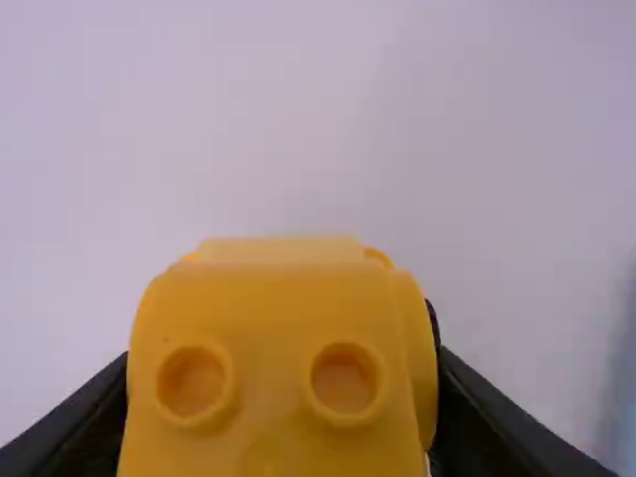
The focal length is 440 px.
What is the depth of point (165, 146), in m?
0.23
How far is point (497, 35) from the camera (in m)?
0.25
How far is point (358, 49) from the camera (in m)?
0.24
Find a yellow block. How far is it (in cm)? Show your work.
Pixel: (281, 358)
Edge pixels: (129, 357), (434, 357)
Span in the image = 434 - 129 = 305 px
Actual span ~ 5.0 cm
Distance from the camera = focal length * actual span / span in the image = 440 * 5.0 / 305 = 7.2 cm
